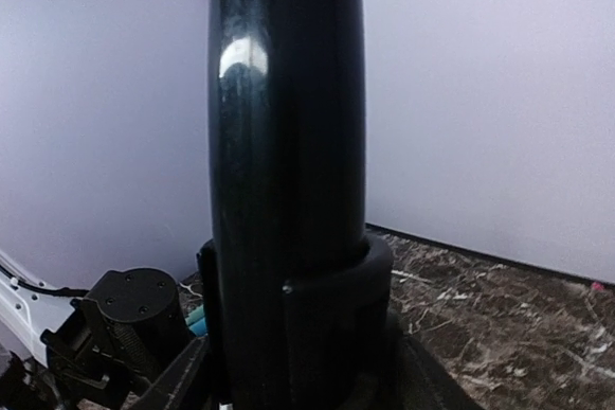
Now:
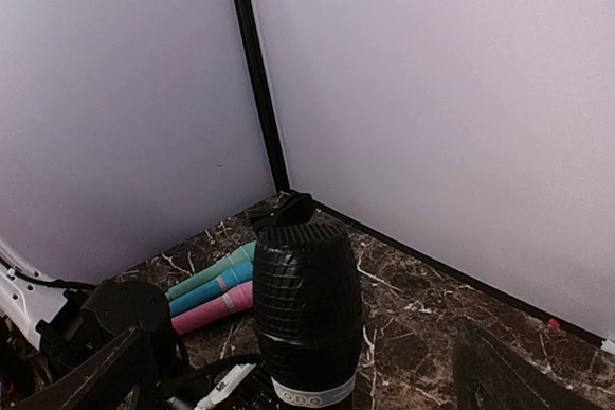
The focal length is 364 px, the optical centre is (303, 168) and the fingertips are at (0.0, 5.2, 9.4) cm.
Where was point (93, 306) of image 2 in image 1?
[94, 296]
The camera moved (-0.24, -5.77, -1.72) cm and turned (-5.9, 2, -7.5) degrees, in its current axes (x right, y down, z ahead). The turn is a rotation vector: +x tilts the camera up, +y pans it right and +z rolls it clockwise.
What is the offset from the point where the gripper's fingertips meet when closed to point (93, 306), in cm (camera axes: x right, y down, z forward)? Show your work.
Same point in image 1: (94, 296)
Lens distortion: too large to triangulate
Depth by eye ~ 22.9 cm
Right of the camera ~ -15.9 cm
Down from the camera ~ 10.4 cm
Offset = (right, down, depth) - fingertips = (-15.9, 10.4, 22.9) - (0.0, 5.2, 9.4) = (-15.9, 5.2, 13.5) cm
Between the fingers? no
